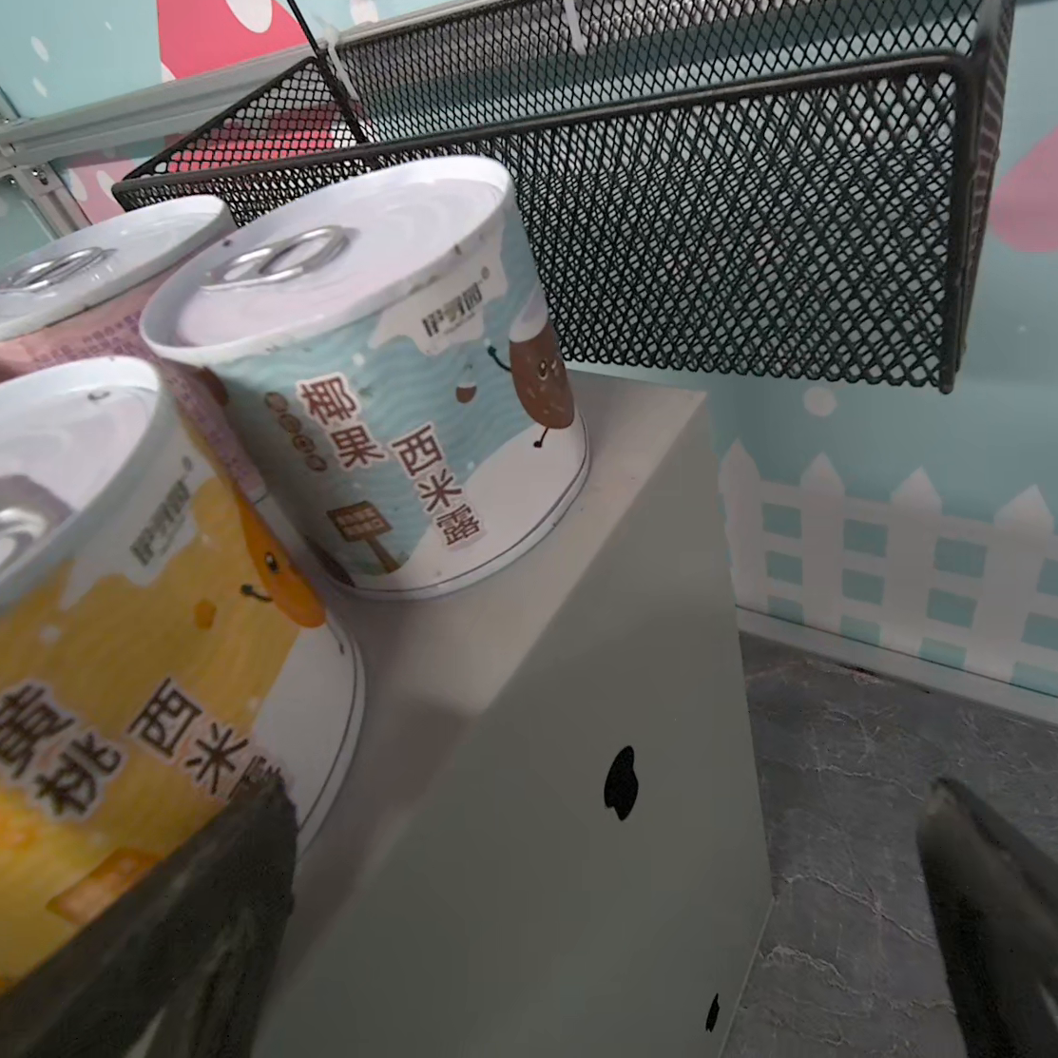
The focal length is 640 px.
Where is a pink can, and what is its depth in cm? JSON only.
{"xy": [47, 311], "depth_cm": 14.1}
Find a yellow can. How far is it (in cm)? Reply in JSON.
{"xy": [22, 636], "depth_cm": 6.9}
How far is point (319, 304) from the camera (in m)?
0.107
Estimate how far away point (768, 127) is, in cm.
15.0
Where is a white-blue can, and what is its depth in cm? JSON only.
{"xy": [357, 318], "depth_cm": 10.3}
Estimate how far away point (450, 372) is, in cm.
11.5
